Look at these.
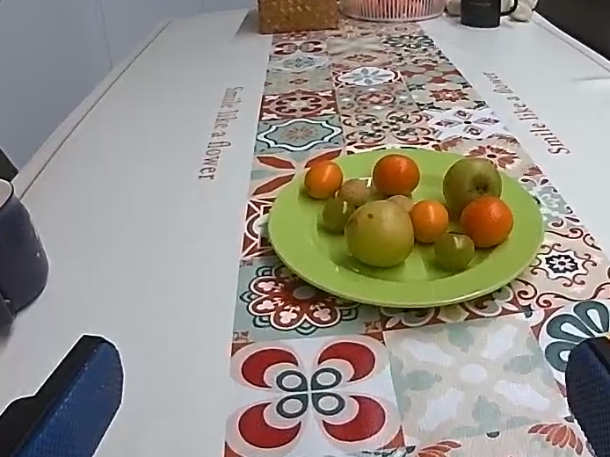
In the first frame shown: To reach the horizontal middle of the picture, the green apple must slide left.
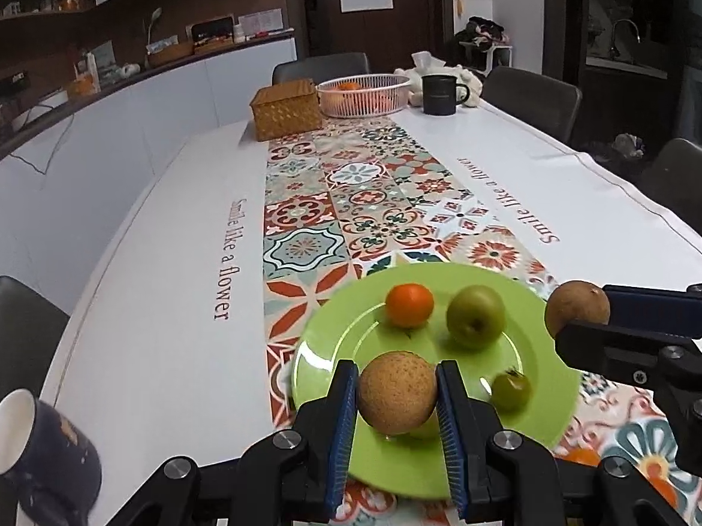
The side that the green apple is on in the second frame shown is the right.
